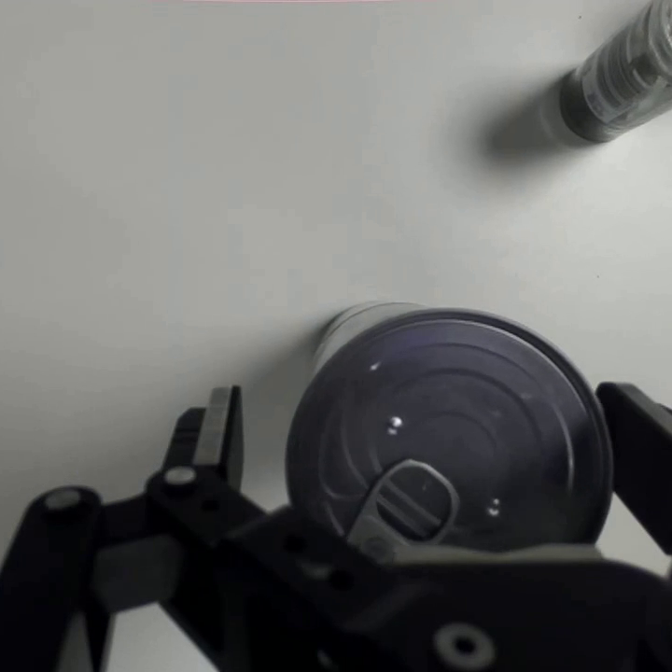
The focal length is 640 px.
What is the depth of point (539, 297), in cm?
34.8
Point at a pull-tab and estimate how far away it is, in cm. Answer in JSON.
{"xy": [412, 502], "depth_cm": 14.8}
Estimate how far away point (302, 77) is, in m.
0.348
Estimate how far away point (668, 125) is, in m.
0.338
